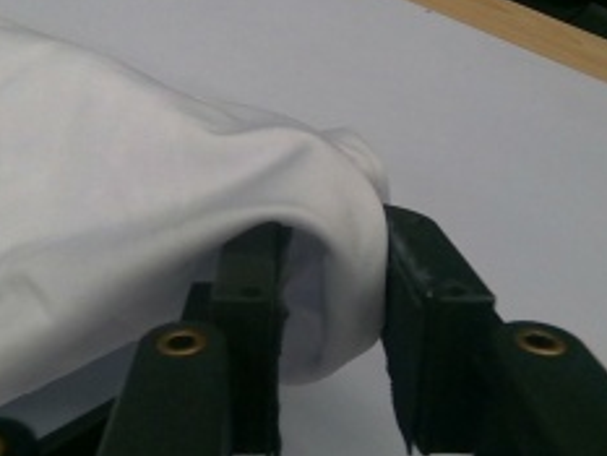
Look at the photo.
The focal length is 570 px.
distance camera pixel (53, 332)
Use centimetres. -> About 11.0 centimetres.
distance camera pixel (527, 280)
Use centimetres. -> About 21.2 centimetres.
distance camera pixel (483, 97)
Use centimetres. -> About 27.9 centimetres.
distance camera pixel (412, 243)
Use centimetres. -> About 9.2 centimetres.
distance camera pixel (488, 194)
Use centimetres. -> About 23.7 centimetres.
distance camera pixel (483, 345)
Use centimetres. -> About 7.2 centimetres.
